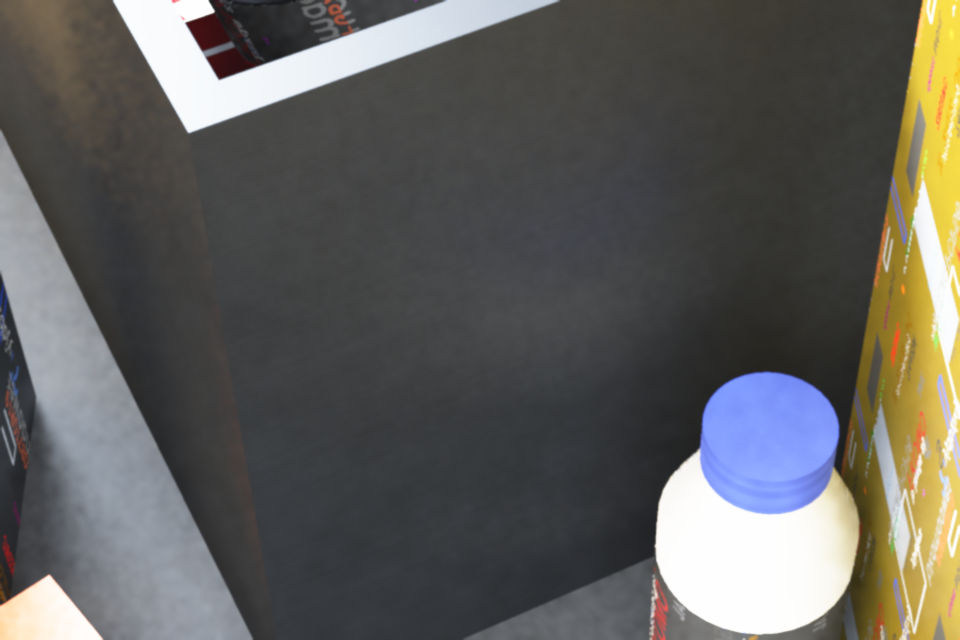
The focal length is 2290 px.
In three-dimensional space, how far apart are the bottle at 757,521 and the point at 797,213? 7.8 centimeters.
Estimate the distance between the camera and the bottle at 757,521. 51.0 centimeters.
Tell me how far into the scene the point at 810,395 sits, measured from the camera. 51.1 centimeters.
